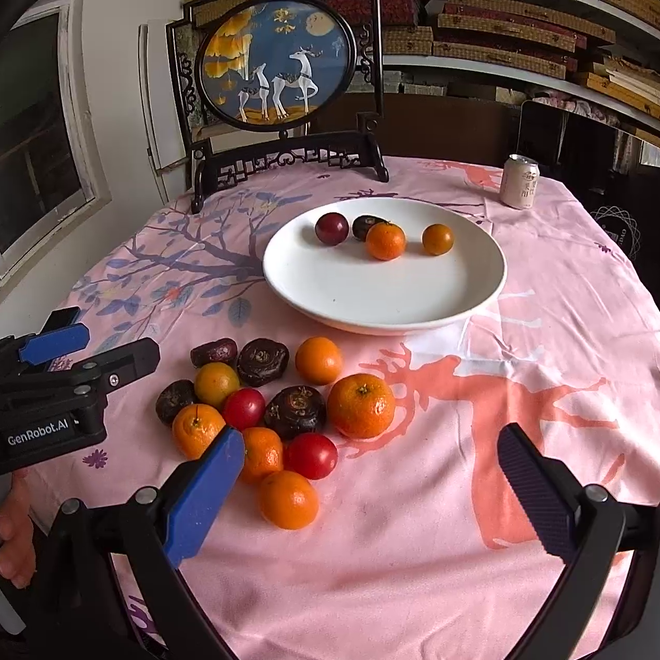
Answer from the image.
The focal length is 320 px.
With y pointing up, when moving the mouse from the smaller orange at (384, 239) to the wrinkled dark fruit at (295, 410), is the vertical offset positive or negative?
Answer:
Negative
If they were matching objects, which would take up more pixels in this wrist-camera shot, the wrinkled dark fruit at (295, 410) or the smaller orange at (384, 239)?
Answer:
The wrinkled dark fruit
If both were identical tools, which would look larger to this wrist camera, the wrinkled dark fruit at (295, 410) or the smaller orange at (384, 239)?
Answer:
The wrinkled dark fruit
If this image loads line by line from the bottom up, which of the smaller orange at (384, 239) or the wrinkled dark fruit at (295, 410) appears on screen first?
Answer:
The wrinkled dark fruit
